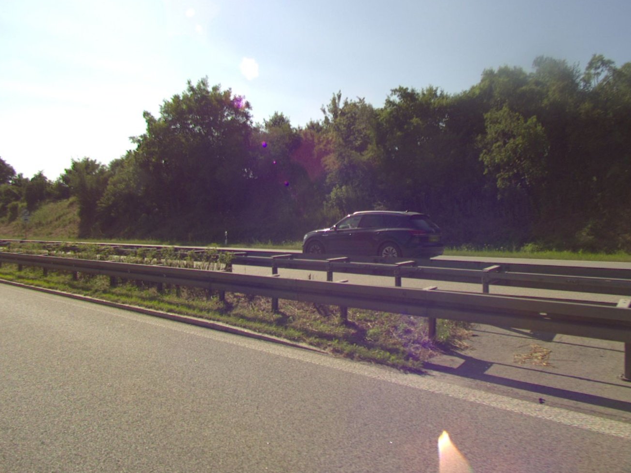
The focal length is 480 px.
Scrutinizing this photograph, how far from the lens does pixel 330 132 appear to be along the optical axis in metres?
35.7

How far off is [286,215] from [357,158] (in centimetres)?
769

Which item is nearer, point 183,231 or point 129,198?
point 183,231

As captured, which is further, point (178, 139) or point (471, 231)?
point (178, 139)

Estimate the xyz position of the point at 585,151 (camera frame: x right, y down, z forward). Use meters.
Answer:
(15.18, -4.68, 27.23)

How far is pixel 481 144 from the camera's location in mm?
26843

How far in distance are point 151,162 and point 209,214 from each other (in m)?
10.5

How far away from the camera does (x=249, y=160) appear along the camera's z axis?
38.6m

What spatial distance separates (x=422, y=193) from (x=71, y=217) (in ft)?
172

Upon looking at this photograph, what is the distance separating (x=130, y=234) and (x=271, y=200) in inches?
697

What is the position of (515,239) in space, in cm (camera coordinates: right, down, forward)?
(518, 5, 1260)

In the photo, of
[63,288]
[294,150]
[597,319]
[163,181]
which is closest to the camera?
[597,319]

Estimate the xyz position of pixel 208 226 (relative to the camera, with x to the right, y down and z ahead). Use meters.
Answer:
(-9.09, -0.87, 40.56)

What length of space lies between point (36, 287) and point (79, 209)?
171ft

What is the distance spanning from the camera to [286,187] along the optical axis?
38.8 m

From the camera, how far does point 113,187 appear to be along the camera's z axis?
52.0m

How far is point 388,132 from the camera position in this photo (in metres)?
30.1

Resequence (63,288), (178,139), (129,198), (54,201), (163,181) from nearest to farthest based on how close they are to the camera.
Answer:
(63,288) → (178,139) → (163,181) → (129,198) → (54,201)

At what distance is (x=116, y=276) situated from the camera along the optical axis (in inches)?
391

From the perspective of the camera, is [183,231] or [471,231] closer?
[471,231]

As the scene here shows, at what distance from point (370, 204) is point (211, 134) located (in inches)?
802

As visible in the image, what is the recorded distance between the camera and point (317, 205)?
1341 inches

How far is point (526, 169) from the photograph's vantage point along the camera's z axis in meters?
23.9
